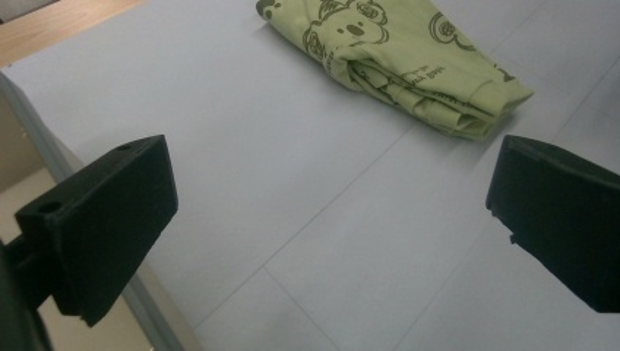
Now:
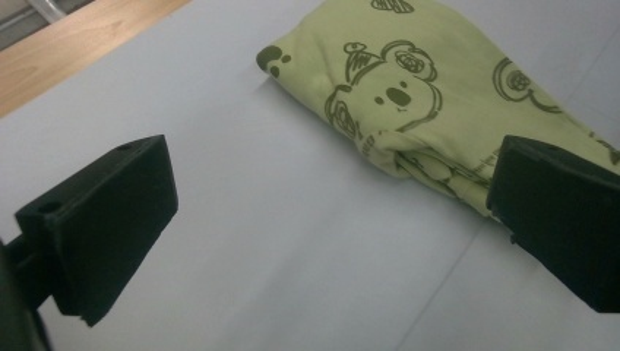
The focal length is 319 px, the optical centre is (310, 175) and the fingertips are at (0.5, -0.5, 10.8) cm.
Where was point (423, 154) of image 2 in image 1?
[368, 66]
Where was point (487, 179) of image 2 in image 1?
[411, 82]
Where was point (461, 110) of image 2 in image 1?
[401, 43]
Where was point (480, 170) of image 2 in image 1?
[405, 75]
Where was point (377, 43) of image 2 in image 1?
out of view
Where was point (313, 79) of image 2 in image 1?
[295, 18]
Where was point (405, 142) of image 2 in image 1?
[354, 53]
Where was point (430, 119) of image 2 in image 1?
[375, 43]
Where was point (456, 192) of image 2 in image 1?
[392, 97]
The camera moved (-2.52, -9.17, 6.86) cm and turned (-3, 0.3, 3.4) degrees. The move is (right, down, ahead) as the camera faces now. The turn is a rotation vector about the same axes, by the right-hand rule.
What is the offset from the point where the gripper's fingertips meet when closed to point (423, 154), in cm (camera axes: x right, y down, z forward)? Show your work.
Same point in image 1: (368, 66)
Lens distortion: small
Without the rotation = (368, 66) rotated by (3, -0.3, -3.4) degrees = (360, 44)
Shift in y = 44 - 154 = -110 px
Pixels from centre = 44 - 175 = -131 px
Depth = (focal length · move down - pixels from centre · move ahead) / shift = (319 · (-9.17) - (-131) · 6.86) / (-110) = (-2925.23 - (-898.66)) / (-110) = -2026.57 / (-110) = 18.4 cm
Right of the camera = (x - centre x) · depth / focal length = (423 - 310) · 18.4 / 319 = 6.5 cm
Down from the camera = (y - centre y) · depth / focal length = (154 - 175) · 18.4 / 319 = -1.2 cm
From the fingertips = (right, down, depth) - fingertips = (6.5, -1.2, 18.4) - (0.5, -0.5, 10.8) = (6.0, -0.7, 7.6) cm
Would closing now pinch that exact spot? no
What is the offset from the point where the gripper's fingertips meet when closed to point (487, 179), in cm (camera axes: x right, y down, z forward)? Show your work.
Same point in image 1: (411, 82)
Lens distortion: small
Without the rotation = (411, 82) rotated by (3, -0.3, -3.4) degrees = (405, 58)
Shift in y = 58 - 179 = -121 px
Pixels from centre = 58 - 175 = -117 px
Depth = (focal length · move down - pixels from centre · move ahead) / shift = (319 · (-9.17) - (-117) · 6.86) / (-121) = (-2925.23 - (-802.62)) / (-121) = -2122.61 / (-121) = 17.5 cm
Right of the camera = (x - centre x) · depth / focal length = (487 - 310) · 17.5 / 319 = 9.7 cm
Down from the camera = (y - centre y) · depth / focal length = (179 - 175) · 17.5 / 319 = 0.2 cm
From the fingertips = (right, down, depth) - fingertips = (9.7, 0.2, 17.5) - (0.5, -0.5, 10.8) = (9.2, 0.7, 6.7) cm
Would closing now pinch that exact spot? no
